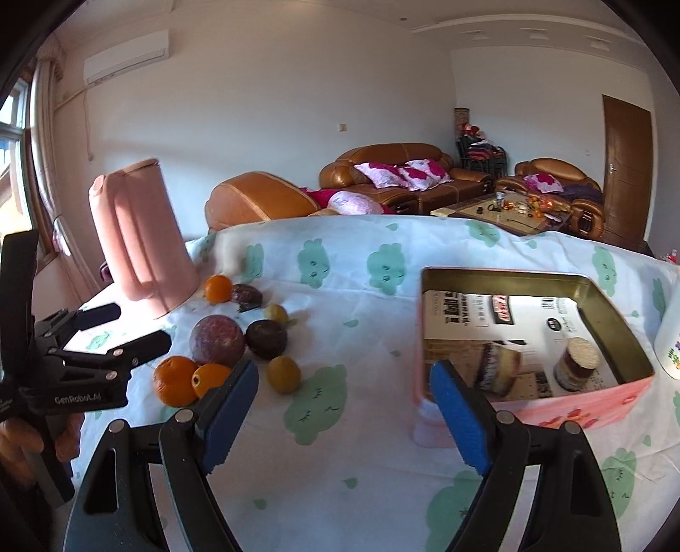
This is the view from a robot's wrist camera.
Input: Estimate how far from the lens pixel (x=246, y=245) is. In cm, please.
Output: It's about 36.1 cm away.
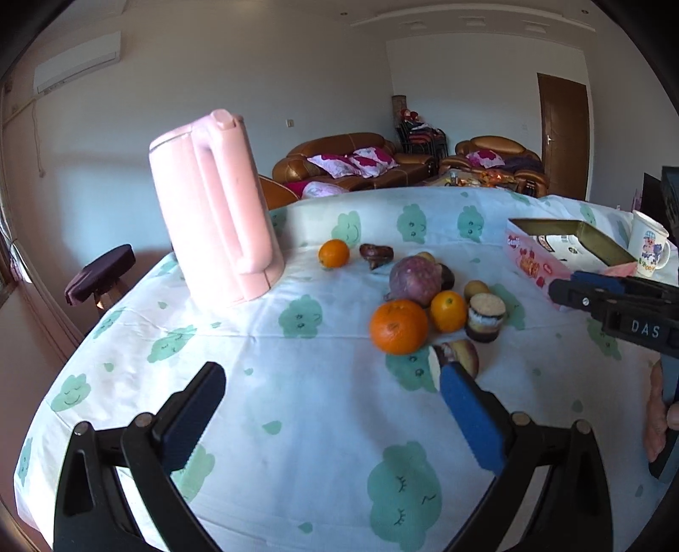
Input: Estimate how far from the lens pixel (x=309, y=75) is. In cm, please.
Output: It's about 235.2 cm away.
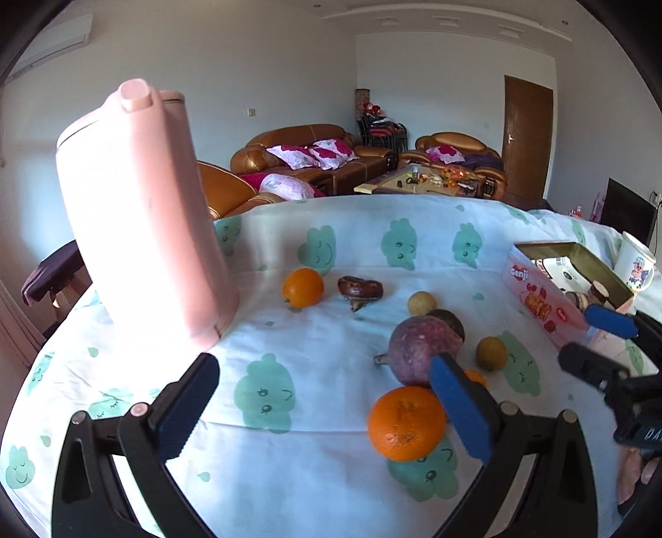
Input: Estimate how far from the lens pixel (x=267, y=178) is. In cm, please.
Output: It's about 126.6 cm away.
